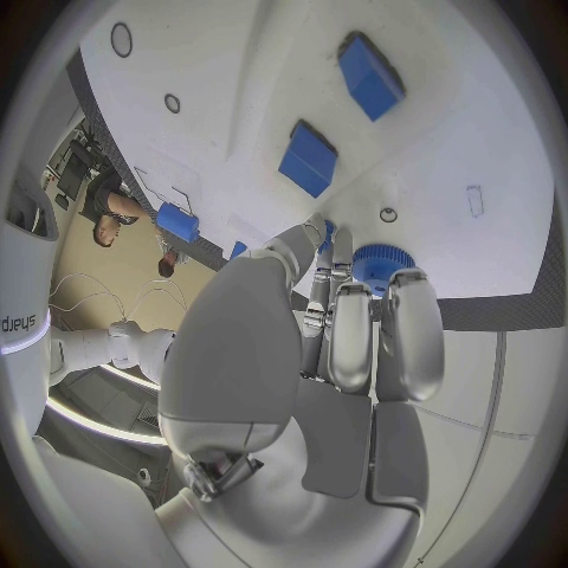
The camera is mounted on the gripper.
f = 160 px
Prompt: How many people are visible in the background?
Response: Two people are visible in the background.

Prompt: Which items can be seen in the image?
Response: Robotic hand, blue blocks, blue gear, white table, people, cables

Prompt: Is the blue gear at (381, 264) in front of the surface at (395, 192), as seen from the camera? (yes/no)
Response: no

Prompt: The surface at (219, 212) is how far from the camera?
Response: I'd estimate 16.8 centimetres.

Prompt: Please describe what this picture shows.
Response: A wide-angle view shows a grey and white robotic hand reaching towards blue objects on a white table, with people visible in the background.

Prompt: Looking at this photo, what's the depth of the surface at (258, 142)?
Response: Depth: 7.2 centimetres.

